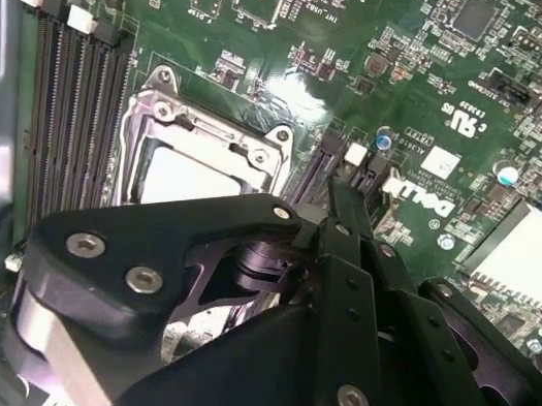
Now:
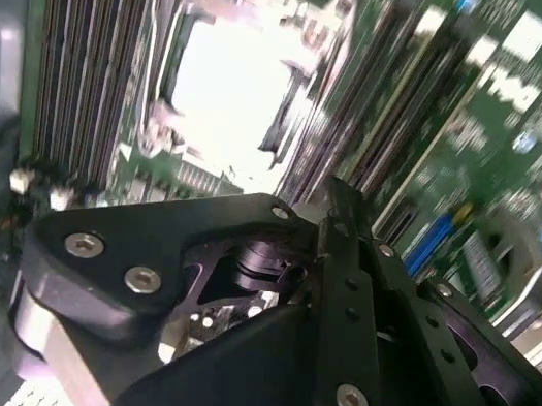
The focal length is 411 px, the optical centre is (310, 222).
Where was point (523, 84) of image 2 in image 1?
[441, 197]
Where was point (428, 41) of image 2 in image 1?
[356, 164]
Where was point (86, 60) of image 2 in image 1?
[67, 166]
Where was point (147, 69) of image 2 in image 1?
[119, 177]
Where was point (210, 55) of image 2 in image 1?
[171, 171]
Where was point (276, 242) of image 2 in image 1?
on the gripper
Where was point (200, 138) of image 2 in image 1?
hidden
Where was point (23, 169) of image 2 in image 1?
[16, 253]
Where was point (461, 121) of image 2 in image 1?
[391, 223]
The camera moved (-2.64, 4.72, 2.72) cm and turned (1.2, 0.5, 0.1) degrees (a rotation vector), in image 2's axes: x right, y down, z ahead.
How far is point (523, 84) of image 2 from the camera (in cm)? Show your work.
Same point in image 1: (441, 197)
Lens distortion: small
Without the rotation = (441, 197) rotated by (-1.2, -0.5, -0.1) degrees = (437, 205)
Parallax in y = 205 - 84 = 121 px
Pixels from centre = 205 - 222 = -17 px
Depth = (focal length * move down - pixels from centre * move ahead) / parallax = (411 * 4.72 - (-17) * 2.72) / 121 = (1939.92 - (-46.24)) / 121 = 1986.16 / 121 = 16.4 cm
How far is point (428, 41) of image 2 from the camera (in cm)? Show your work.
Same point in image 1: (356, 164)
Lens distortion: small
Without the rotation = (356, 164) rotated by (-1.2, -0.5, -0.1) degrees = (352, 173)
Parallax in y = 173 - 41 = 132 px
Pixels from centre = 173 - 222 = -49 px
Depth = (focal length * move down - pixels from centre * move ahead) / parallax = (411 * 4.72 - (-49) * 2.72) / 132 = (1939.92 - (-133.28)) / 132 = 2073.2 / 132 = 15.7 cm
